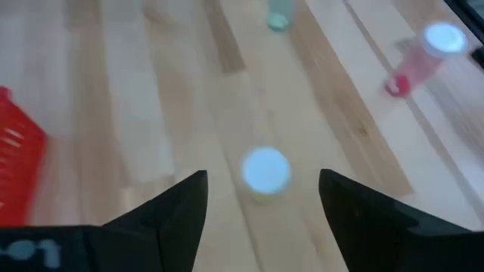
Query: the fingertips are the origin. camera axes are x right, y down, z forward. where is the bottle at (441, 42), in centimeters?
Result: [12.6, -8.5, 5.7]
